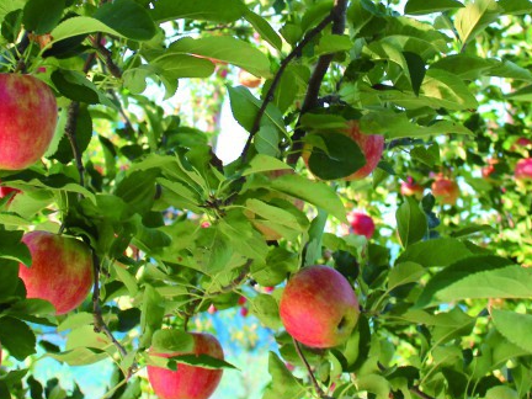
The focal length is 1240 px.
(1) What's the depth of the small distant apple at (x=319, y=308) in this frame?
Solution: 44.6 inches
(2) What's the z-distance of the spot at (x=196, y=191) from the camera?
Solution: 41.4 inches
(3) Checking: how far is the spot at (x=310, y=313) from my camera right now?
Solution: 44.7 inches
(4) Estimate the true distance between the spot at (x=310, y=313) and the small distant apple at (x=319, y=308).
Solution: 0.4 inches
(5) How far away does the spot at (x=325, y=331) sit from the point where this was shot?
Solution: 45.0 inches
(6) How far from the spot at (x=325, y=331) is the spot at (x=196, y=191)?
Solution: 7.8 inches
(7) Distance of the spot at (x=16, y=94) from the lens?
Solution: 42.2 inches
